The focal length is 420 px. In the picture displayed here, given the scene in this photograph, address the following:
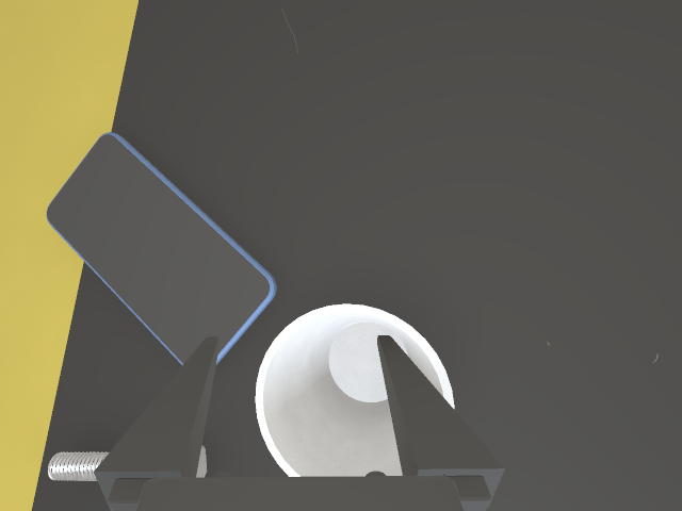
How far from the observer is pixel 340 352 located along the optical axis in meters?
0.23

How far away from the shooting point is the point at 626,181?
0.22m

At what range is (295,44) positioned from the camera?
0.25 m

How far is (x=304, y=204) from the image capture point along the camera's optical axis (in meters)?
0.24

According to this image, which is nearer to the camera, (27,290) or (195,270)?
(195,270)

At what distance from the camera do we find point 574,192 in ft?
0.73

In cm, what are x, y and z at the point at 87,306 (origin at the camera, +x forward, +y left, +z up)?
(25.8, 16.5, -3.3)

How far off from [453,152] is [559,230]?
2.58 inches

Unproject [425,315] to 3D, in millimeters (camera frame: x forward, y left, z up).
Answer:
(229, -44, -32)

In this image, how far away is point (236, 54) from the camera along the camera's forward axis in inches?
10.01

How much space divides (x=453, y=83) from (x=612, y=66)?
0.245ft

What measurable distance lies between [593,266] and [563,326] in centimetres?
3.2

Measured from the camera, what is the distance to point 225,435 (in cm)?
24.0

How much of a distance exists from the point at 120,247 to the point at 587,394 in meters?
0.27

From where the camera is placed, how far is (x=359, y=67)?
243 millimetres
